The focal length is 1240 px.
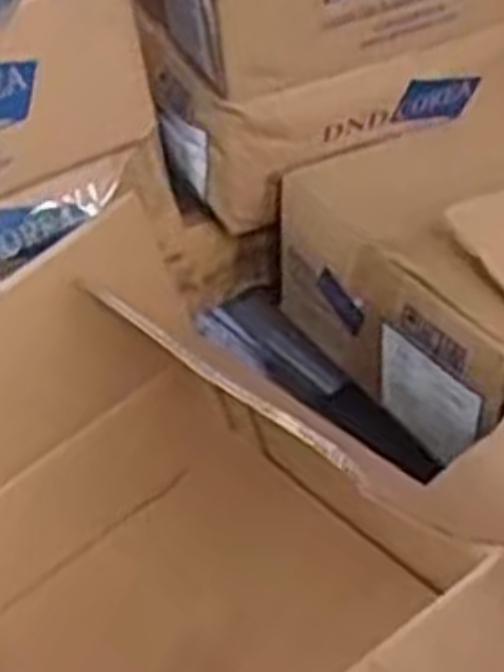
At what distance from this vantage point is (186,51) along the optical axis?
3.438ft

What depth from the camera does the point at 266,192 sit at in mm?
1059

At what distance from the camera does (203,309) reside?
1.174 m

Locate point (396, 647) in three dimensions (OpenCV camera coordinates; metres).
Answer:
(0.074, 0.161, 0.674)

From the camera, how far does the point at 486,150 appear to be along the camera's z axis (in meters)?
1.134

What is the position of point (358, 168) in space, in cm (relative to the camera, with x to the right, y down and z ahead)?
(9.1, -14.3, 106.0)

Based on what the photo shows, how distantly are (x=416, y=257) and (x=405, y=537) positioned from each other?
20.0 cm

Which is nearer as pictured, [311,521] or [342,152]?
[311,521]

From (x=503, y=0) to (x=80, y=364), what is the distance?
20.04 inches

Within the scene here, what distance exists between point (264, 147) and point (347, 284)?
0.482 feet

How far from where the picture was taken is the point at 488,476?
0.808 metres

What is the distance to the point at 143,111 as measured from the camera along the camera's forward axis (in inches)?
36.57

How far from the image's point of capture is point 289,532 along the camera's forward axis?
837 mm

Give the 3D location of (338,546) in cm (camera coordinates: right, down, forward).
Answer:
(5.6, 13.6, 83.9)

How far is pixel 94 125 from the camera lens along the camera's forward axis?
36.00 inches

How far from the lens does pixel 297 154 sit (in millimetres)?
1041

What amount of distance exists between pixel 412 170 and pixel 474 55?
0.114 m

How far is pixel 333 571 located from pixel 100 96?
37.4cm

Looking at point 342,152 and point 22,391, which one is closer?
point 22,391

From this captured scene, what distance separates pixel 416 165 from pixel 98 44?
1.120ft
